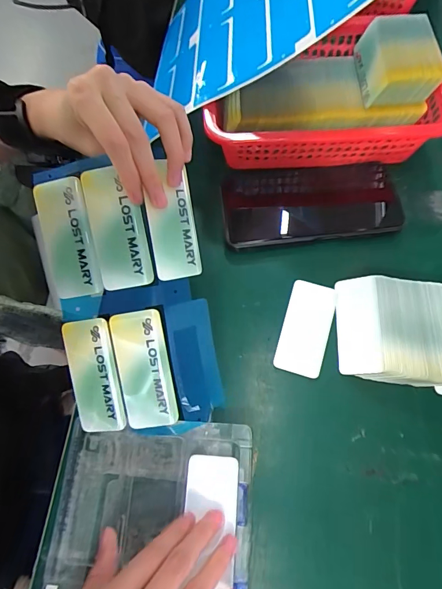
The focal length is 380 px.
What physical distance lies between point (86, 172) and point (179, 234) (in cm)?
7.4

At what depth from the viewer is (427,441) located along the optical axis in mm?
289

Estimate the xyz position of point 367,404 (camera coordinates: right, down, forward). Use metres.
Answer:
(0.116, 0.087, 0.300)

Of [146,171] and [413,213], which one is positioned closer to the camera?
[146,171]

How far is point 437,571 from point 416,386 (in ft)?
0.408

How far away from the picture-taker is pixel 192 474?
27.4 cm

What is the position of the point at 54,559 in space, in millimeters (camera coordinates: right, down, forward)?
(-117, 186, 266)

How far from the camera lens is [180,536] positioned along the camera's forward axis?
0.782 ft

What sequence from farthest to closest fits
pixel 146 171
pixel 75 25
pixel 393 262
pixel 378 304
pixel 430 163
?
pixel 75 25
pixel 430 163
pixel 393 262
pixel 378 304
pixel 146 171

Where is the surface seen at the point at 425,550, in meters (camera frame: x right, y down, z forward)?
(0.143, 0.179, 0.265)

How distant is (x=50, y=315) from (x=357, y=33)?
18.97 inches

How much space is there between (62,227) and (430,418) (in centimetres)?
31.3

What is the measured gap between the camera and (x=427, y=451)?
0.942 ft

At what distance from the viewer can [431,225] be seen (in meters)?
0.363

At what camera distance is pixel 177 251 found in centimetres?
26.9

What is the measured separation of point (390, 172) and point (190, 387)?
300mm

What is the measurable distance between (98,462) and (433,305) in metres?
0.290

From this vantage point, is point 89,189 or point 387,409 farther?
point 387,409

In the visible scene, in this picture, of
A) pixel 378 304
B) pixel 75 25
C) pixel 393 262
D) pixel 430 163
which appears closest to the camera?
pixel 378 304

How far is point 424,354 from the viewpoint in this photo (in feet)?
0.952

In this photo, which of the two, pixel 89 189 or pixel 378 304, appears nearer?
pixel 89 189

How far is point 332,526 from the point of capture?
27.2 cm

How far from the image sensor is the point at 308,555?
0.877ft
